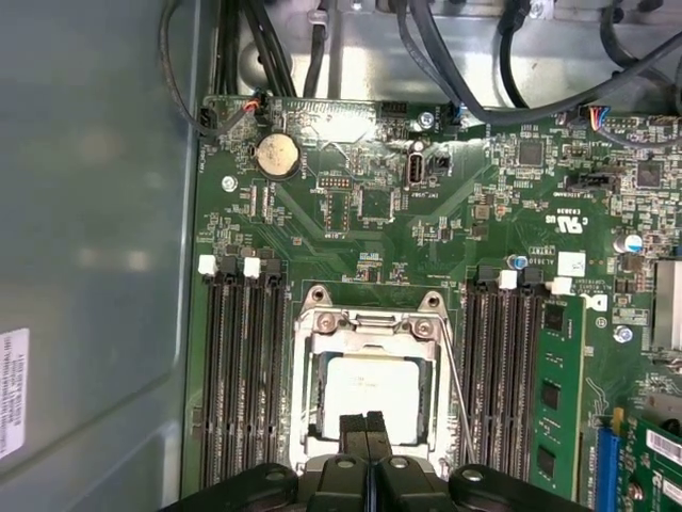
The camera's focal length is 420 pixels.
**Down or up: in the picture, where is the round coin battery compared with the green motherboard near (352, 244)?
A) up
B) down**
A) up

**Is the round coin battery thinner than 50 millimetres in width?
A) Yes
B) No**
A) Yes

